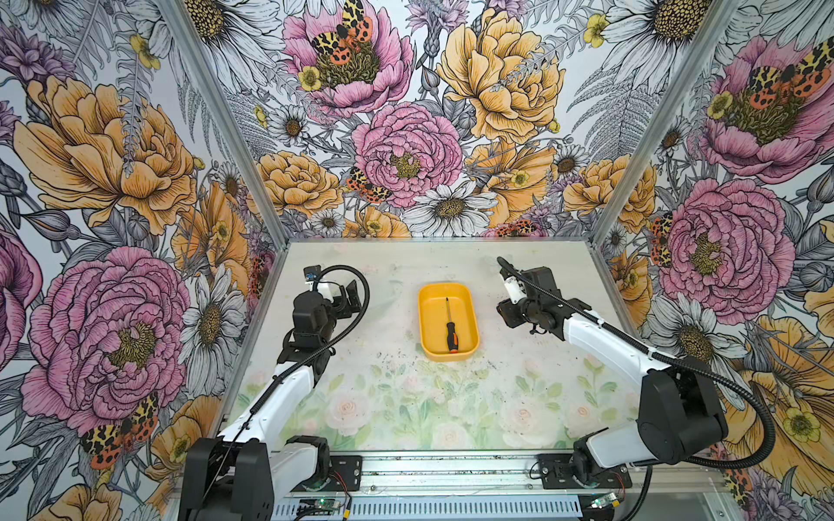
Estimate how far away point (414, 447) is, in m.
0.799
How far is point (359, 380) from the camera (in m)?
0.901
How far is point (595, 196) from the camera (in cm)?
113.8
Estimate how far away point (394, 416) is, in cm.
83.9
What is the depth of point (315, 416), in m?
0.840
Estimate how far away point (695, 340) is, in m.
0.829
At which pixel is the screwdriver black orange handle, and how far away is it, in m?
(452, 344), 0.936 m
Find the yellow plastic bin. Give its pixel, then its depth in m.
(435, 314), 1.044 m
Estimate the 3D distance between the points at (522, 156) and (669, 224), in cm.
45.2
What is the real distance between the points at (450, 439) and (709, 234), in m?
0.793
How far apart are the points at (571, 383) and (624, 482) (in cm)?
23.6
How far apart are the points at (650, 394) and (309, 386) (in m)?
0.538
